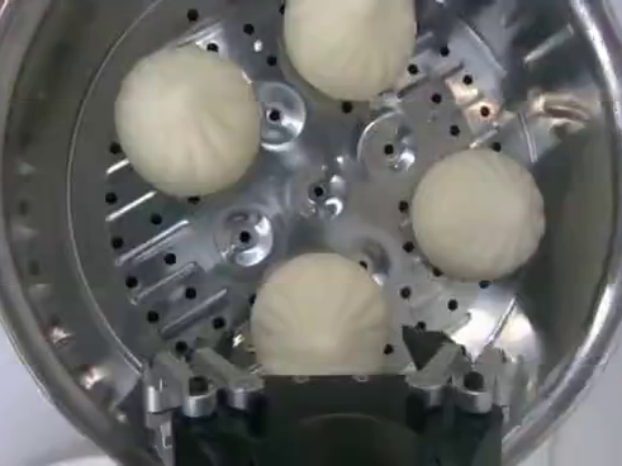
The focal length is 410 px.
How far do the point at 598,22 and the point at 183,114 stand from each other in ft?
0.643

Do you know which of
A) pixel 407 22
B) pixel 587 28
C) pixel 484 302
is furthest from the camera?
pixel 484 302

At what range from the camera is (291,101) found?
247mm

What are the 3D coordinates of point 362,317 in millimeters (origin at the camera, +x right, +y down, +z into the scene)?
(25, 42, 204)

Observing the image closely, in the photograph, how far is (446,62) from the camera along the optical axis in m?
0.259

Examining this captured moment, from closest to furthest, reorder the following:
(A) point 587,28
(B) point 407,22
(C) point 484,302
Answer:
(A) point 587,28, (B) point 407,22, (C) point 484,302

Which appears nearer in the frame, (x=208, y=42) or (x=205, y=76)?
(x=205, y=76)

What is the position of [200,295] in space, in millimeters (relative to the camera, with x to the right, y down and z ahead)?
(-64, 36, 236)

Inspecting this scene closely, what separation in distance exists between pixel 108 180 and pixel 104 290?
0.202 feet

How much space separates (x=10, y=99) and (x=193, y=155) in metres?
0.075

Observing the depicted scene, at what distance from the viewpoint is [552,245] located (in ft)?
0.746

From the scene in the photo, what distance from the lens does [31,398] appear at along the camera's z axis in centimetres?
35.4

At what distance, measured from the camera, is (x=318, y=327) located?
0.649ft

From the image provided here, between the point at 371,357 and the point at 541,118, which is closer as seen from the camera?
the point at 371,357

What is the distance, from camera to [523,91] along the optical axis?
24.4 cm

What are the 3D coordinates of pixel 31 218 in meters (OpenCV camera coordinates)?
(-0.129, -0.007, 0.186)

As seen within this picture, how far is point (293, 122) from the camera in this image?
0.809 ft

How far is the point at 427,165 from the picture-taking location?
25.7 centimetres

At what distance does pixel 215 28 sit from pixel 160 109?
0.270ft

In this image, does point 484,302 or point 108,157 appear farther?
point 484,302

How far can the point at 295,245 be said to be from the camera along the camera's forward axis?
24.5 centimetres

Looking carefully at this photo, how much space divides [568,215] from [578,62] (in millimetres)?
76

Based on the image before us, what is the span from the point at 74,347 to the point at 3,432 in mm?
263
